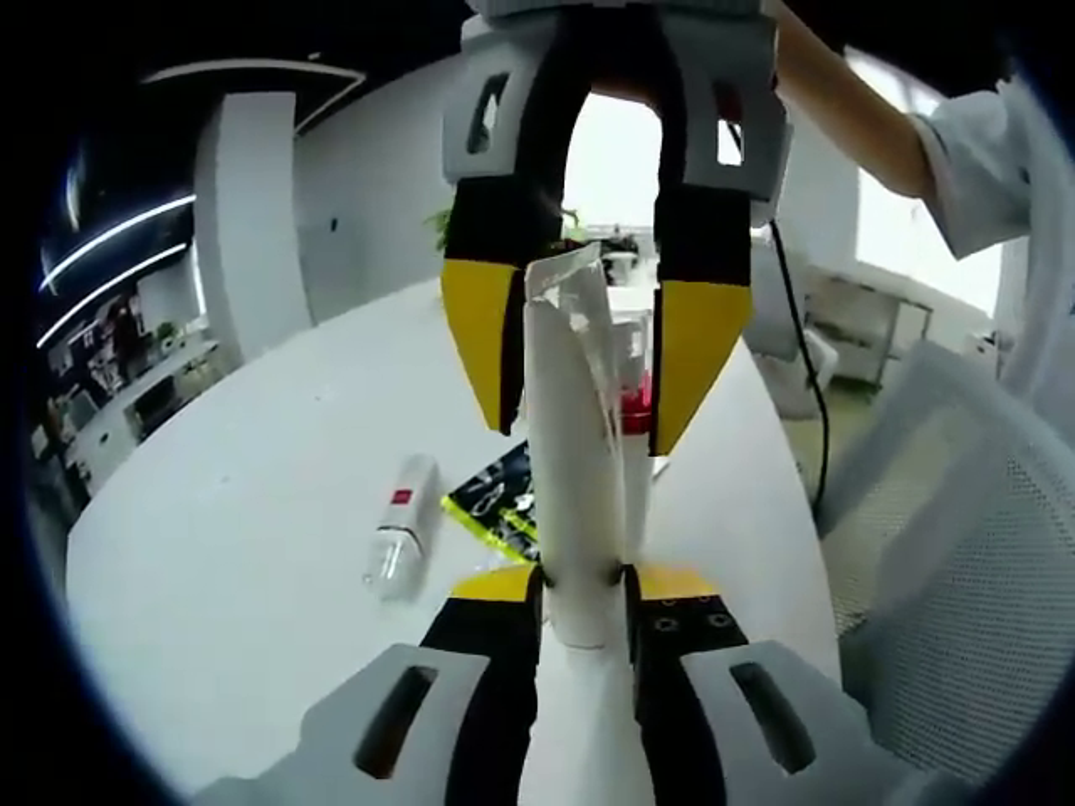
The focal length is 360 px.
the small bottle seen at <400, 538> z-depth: 20.2 centimetres.
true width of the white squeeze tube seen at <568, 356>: 2.3 centimetres.
